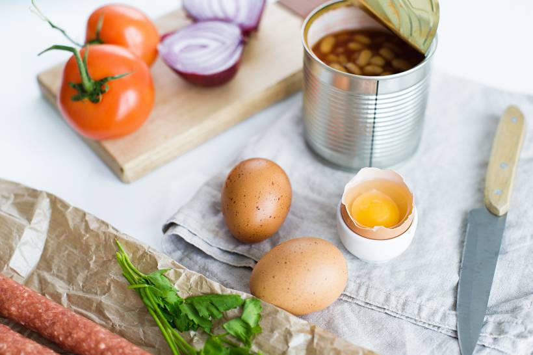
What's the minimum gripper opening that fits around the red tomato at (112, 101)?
6.7 cm

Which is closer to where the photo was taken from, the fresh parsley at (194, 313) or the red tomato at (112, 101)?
the fresh parsley

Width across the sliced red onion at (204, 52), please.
6.2 cm

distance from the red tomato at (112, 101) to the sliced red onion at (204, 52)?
9.1 cm

